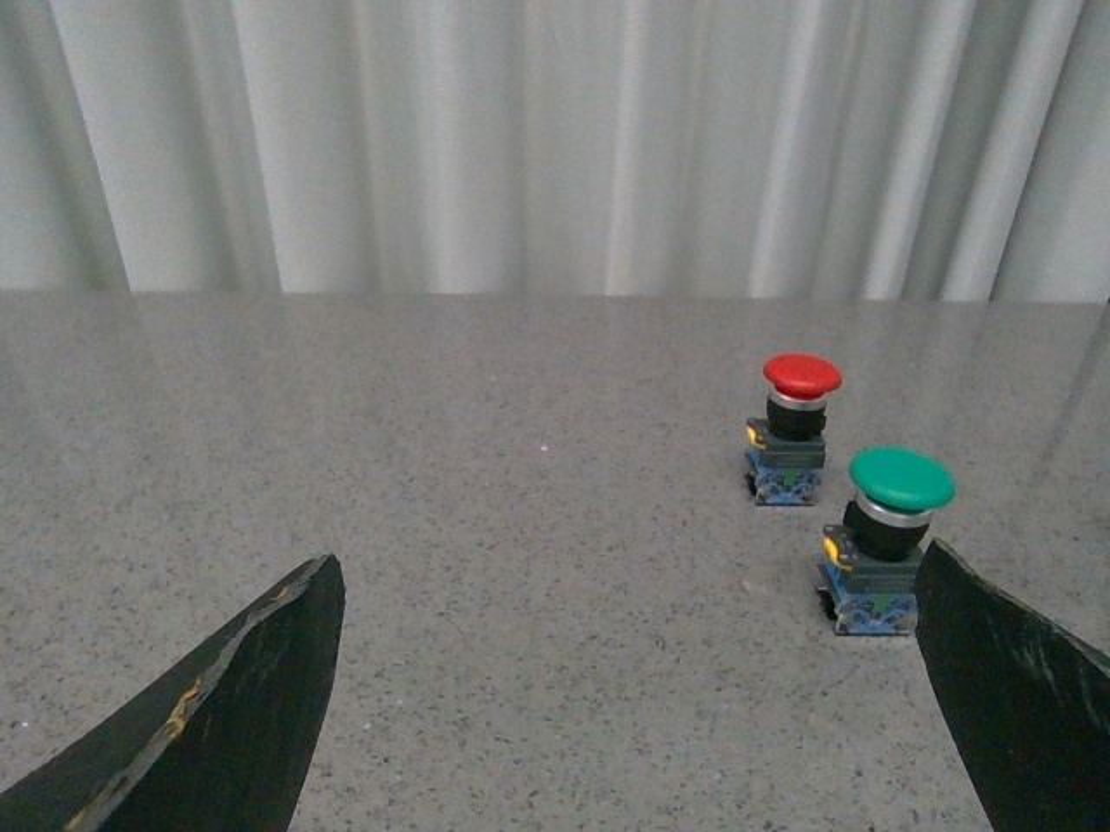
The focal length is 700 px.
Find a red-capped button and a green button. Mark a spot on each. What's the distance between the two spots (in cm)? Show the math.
Red-capped button: at (800, 377), depth ≈ 34.1 cm
Green button: at (899, 477), depth ≈ 26.6 cm
Gap in the image plane ≈ 4.6 cm
Depth gap = 34.1 - 26.6 = 7.5 cm
Distance = sqrt(gap in the image plane^2 + depth gap^2) = sqrt(4.6^2 + 7.5^2) = 8.8 cm
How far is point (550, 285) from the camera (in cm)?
67.7
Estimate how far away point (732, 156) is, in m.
0.619
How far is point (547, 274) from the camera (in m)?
0.672
